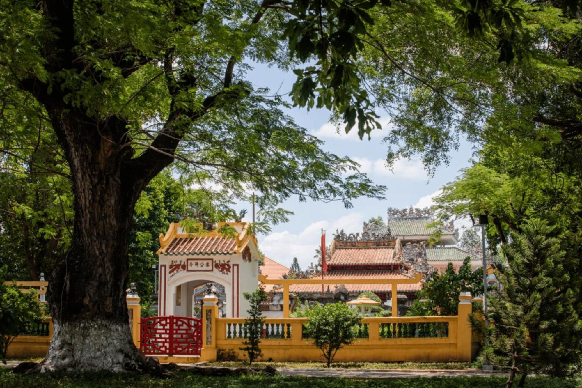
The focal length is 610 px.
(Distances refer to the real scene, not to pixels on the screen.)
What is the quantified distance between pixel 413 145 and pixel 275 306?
46.5ft

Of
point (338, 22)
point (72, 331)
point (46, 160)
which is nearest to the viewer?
point (338, 22)

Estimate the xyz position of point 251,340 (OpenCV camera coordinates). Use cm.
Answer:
(-83, 305, 1270)

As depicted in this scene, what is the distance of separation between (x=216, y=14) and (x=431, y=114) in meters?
4.21

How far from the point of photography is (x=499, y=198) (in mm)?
14477

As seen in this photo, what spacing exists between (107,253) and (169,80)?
2.61 meters

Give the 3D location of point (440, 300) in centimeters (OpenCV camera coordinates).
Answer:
(362, 258, 1479)

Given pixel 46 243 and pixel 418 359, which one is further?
pixel 46 243

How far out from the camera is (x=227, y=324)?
46.2ft

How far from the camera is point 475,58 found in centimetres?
982

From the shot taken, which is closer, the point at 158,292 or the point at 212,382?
the point at 212,382

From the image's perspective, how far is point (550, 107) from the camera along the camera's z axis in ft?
36.0

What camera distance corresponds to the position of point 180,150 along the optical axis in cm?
1024

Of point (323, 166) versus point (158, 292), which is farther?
point (158, 292)

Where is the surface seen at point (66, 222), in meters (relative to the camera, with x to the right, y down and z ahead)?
(-4.84, 0.61, 13.19)

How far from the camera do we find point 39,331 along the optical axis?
14.5 meters

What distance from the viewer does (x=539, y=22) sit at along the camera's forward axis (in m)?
8.79

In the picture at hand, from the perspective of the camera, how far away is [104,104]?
24.0 ft

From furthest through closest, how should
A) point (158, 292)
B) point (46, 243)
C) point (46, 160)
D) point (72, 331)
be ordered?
1. point (46, 243)
2. point (158, 292)
3. point (46, 160)
4. point (72, 331)

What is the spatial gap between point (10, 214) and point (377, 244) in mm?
17732

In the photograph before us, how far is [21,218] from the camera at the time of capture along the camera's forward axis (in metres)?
21.7

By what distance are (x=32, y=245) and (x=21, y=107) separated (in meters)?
16.8

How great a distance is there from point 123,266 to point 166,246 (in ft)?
30.4
